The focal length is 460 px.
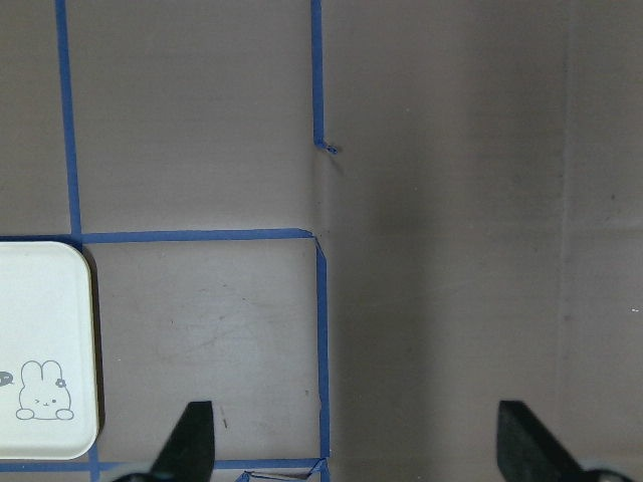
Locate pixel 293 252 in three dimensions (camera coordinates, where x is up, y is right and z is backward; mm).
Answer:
(-12, -32, -462)

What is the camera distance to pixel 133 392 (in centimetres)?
47.6

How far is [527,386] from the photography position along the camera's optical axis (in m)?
0.478

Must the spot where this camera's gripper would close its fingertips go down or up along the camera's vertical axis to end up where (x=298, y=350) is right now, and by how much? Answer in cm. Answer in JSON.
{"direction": "down", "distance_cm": 5.4}

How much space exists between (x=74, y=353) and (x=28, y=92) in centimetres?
26.1

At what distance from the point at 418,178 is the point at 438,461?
295mm

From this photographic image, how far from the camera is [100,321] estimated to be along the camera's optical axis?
0.468 meters

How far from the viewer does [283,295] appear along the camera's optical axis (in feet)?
1.530

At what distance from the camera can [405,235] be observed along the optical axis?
1.511 ft

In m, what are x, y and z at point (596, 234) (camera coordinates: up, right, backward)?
(0.006, 0.269, -0.462)

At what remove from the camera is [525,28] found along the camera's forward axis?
441mm

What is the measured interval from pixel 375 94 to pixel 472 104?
3.72 inches

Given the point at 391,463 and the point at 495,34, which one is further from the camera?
the point at 391,463

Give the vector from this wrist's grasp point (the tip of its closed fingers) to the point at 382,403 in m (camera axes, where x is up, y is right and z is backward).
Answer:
(-0.109, 0.046, -0.318)

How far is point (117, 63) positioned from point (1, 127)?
13.0 cm

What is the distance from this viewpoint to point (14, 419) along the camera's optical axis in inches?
18.79

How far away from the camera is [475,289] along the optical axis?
46.7cm

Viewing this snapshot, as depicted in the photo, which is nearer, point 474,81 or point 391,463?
point 474,81

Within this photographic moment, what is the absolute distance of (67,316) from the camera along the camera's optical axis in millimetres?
466

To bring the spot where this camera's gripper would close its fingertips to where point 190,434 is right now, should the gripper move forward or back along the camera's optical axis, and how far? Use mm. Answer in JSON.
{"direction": "back", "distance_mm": 38}

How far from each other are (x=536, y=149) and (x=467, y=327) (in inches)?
7.44

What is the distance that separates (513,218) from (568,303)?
105 mm

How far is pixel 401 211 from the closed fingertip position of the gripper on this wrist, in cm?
31.7

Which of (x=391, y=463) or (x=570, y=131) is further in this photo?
(x=391, y=463)

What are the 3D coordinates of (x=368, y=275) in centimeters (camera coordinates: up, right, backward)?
(-3.5, 4.2, -46.5)
